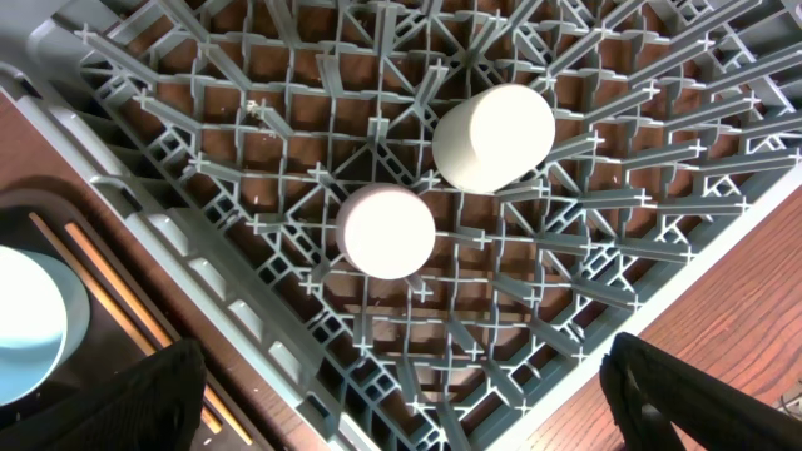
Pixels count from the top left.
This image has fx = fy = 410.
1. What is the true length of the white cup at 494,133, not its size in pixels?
91 millimeters
